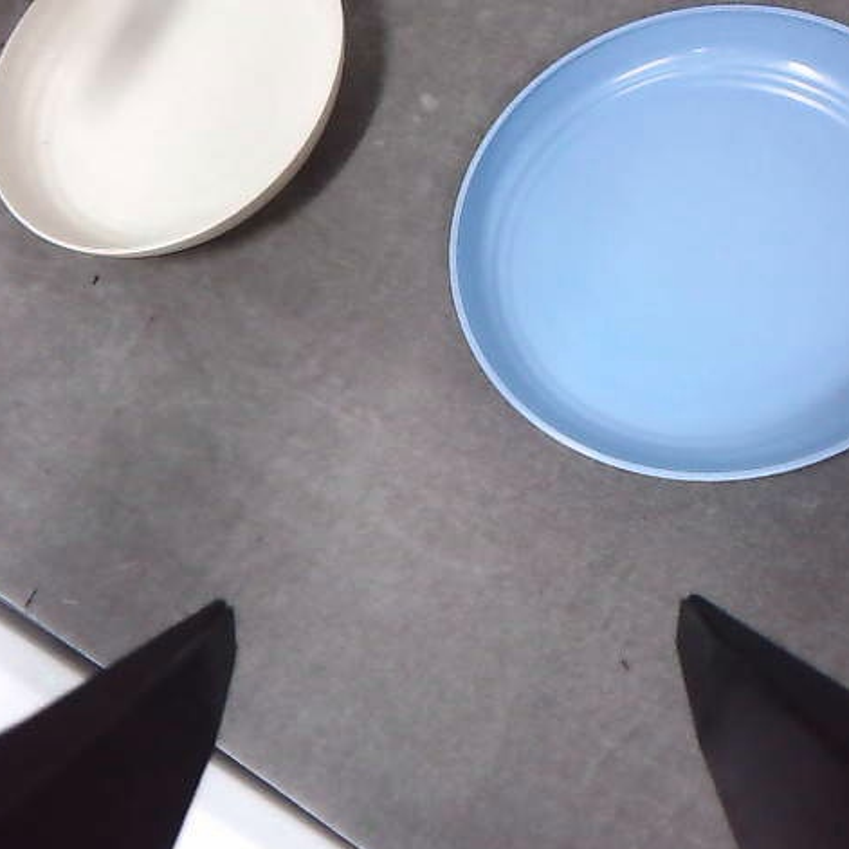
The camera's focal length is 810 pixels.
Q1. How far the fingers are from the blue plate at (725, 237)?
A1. Roughly 0.27 m.

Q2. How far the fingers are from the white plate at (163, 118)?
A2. Roughly 0.39 m.

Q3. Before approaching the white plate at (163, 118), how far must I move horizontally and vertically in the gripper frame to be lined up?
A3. 0.15 m to the left, then 0.07 m up.

